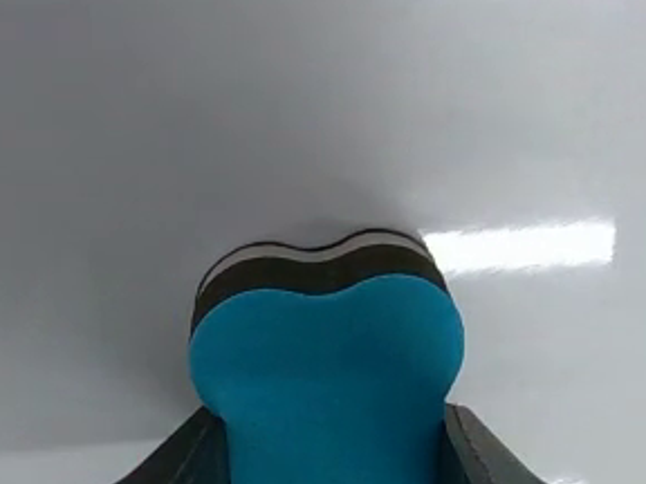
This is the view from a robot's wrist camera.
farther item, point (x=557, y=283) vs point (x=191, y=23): point (x=557, y=283)
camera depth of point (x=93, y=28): 0.13 m
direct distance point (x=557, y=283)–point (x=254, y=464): 0.06 m
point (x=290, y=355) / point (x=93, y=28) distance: 0.05 m
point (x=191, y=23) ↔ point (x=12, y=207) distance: 0.04 m
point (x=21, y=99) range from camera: 0.13 m
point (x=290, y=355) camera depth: 0.13 m
